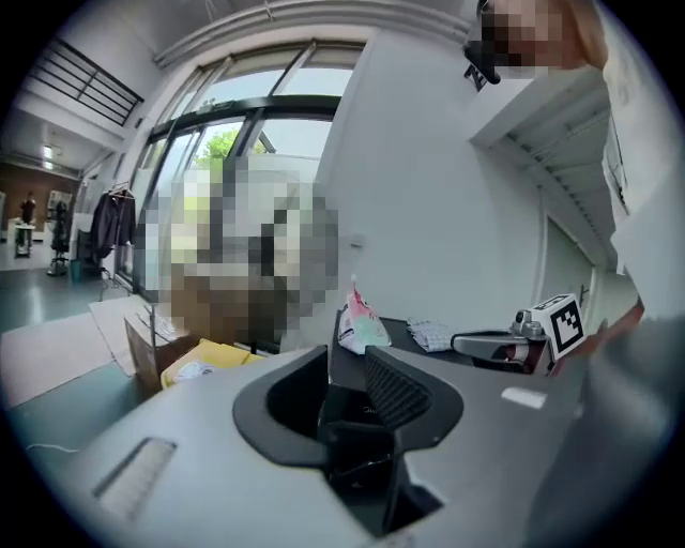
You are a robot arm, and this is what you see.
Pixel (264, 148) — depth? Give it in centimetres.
121.4cm.
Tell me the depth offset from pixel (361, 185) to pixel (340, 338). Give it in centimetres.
-54.5cm.
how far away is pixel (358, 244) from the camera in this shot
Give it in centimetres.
98.3cm.
